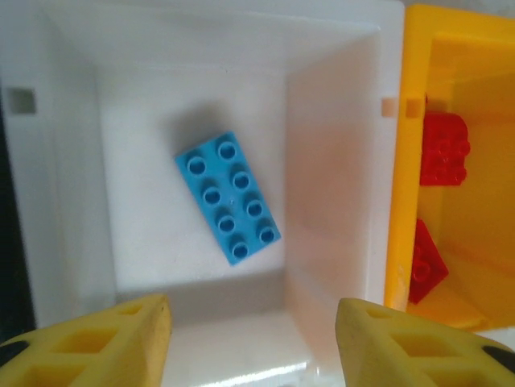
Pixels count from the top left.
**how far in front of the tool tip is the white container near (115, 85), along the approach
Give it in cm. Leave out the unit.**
8.8

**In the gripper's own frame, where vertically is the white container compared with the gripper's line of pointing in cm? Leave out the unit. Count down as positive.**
-5.4

